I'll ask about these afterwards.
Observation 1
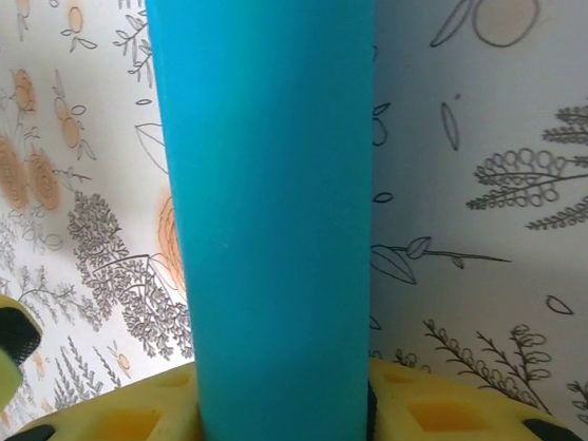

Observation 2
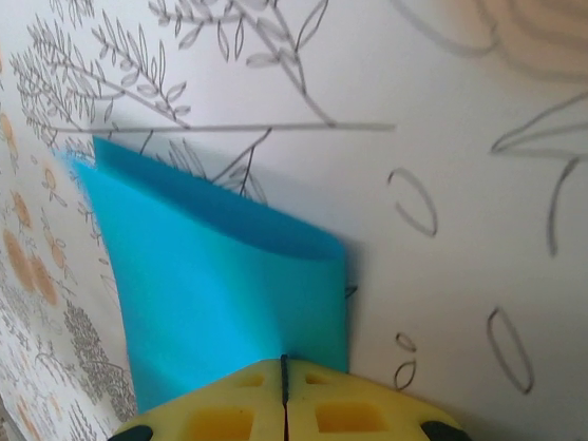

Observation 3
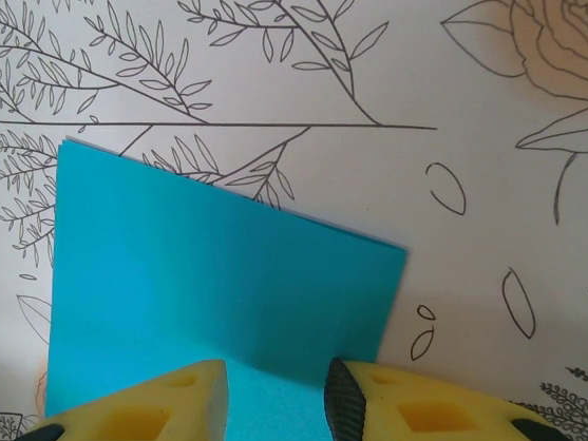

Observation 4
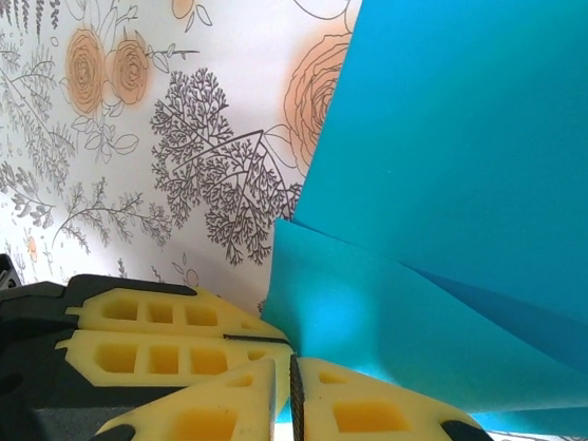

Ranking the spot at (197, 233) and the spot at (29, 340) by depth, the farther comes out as the spot at (197, 233).
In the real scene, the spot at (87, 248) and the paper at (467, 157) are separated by 20 cm, point to point.
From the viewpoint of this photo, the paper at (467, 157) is 9 cm away.
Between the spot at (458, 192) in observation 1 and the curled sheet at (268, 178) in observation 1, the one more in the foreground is the curled sheet at (268, 178) in observation 1.
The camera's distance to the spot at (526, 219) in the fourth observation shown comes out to 9 cm.
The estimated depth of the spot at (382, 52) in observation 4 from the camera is 10 cm.
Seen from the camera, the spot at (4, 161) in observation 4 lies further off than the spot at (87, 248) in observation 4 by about 6 cm.
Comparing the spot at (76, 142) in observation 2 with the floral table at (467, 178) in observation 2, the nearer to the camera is the floral table at (467, 178) in observation 2.
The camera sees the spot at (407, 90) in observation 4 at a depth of 10 cm.
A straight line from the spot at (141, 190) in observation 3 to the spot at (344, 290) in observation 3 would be 6 cm long.
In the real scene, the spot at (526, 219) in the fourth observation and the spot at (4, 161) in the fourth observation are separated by 32 cm, point to point.
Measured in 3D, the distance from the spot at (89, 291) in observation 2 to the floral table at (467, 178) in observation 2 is 16 cm.
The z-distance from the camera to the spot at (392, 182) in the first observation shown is 8 cm.
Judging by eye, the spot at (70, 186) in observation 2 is 15 cm from the camera.
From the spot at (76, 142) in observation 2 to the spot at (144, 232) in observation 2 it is 4 cm.
